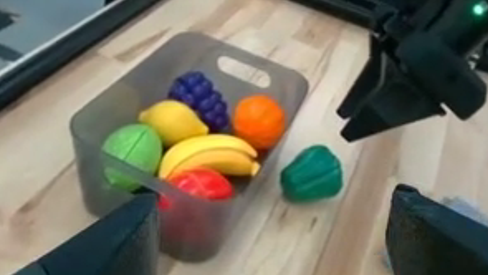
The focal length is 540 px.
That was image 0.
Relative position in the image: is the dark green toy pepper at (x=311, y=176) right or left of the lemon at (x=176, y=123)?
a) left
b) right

b

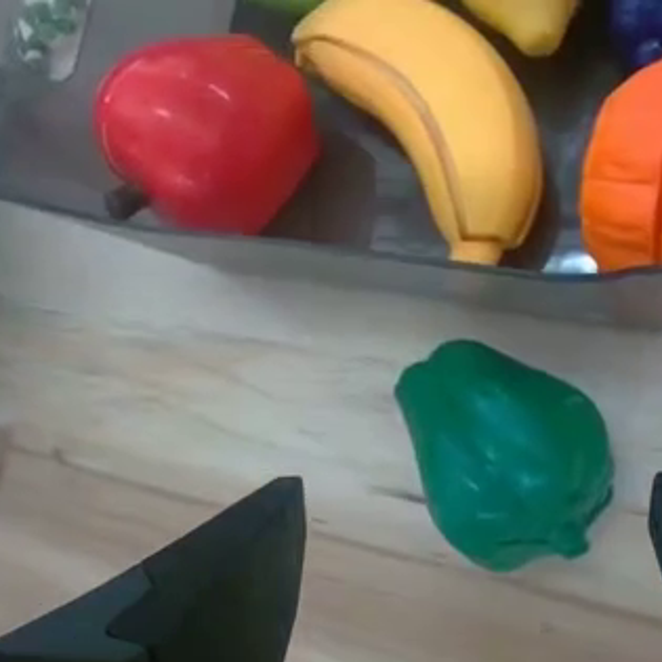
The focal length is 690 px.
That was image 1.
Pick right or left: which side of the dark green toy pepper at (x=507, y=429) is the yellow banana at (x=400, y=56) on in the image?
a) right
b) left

b

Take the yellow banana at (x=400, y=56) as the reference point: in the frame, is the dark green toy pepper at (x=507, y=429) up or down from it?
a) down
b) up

a

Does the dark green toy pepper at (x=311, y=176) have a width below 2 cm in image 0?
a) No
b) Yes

a

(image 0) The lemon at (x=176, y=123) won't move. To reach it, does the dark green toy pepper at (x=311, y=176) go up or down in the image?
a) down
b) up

b

